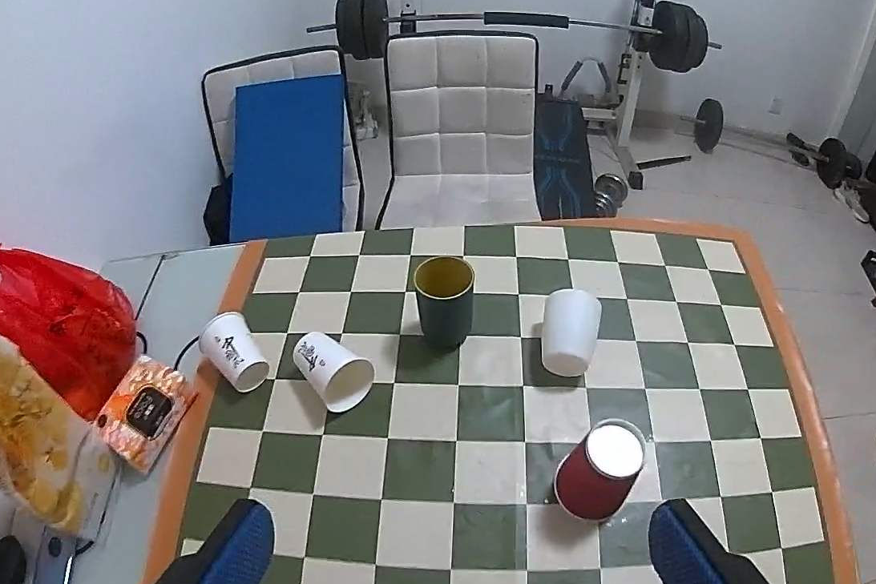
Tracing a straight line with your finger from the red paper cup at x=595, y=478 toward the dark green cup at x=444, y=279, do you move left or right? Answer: Left
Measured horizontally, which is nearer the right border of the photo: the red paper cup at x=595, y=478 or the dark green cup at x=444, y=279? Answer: The red paper cup
